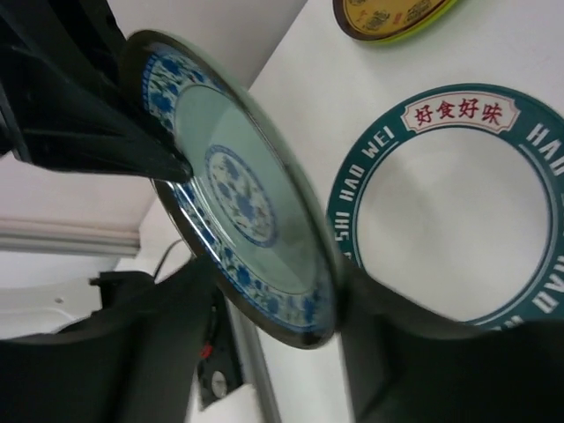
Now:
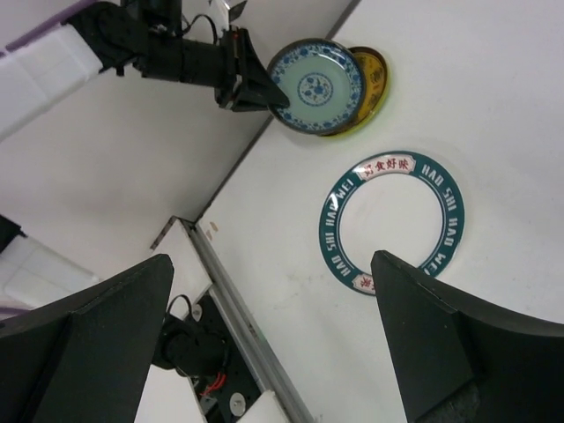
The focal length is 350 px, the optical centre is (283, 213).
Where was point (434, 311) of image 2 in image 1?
on the gripper
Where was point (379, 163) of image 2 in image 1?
[445, 104]
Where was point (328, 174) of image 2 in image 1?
[361, 110]
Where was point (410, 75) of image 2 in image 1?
out of view
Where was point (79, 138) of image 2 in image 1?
hidden
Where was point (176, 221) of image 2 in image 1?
hidden
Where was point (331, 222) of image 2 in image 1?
[349, 195]
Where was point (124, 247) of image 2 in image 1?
hidden
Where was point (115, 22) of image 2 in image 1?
moved
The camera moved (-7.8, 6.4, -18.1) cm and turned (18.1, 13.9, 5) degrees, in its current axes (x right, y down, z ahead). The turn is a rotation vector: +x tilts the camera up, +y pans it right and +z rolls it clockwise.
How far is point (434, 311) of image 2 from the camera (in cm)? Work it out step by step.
Match in image 1: it moves with the camera, so can't triangulate
Depth ≈ 8.8 cm
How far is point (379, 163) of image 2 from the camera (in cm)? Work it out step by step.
Match in image 1: (445, 104)
Lens distortion: small
Without the rotation = (445, 104) rotated by (-18.1, -13.9, -5) degrees = (341, 213)
Shift in y = 213 - 163 = 50 px
Pixels from centre = 213 - 213 = 0 px
Depth = (focal length · move down - pixels from centre · move ahead) / shift = (350 · 6.4 - 0 · (-18.1)) / 50 = (2240 - 0) / 50 = 2240 / 50 = 44.8 cm
